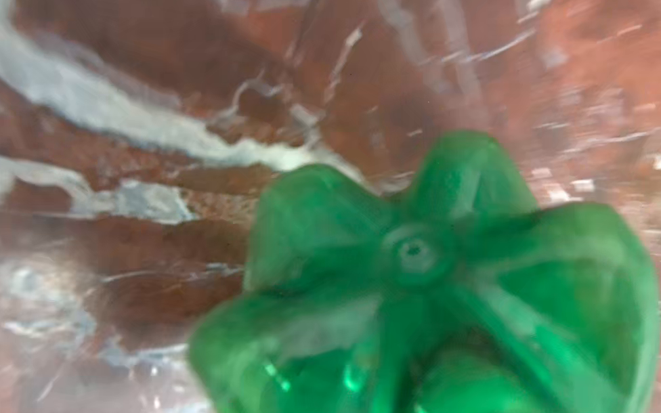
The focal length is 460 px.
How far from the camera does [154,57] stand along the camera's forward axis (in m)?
0.10

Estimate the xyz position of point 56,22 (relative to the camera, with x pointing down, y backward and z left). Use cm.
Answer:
(-3.0, -9.2, 4.6)

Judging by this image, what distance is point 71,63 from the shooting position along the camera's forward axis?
0.312ft

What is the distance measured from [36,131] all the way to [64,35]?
0.02 m

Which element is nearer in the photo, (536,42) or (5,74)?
(5,74)

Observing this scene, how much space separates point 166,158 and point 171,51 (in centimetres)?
2.0

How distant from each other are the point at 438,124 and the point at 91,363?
0.09 meters

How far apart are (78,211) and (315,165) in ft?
0.15

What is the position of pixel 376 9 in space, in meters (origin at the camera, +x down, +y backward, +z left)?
(-0.042, -0.104, -0.011)

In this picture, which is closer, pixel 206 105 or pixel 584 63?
pixel 206 105

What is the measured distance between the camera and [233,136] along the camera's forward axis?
106mm

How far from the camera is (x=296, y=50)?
4.05 inches

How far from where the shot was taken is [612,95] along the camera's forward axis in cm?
12.9

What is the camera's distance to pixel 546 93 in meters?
0.12

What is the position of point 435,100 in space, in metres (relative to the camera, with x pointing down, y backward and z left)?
(-0.026, -0.114, -0.028)

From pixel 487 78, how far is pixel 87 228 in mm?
96

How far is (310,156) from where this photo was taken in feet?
0.36

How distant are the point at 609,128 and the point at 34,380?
162mm

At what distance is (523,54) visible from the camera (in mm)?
117

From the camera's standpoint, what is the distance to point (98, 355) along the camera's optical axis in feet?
0.38
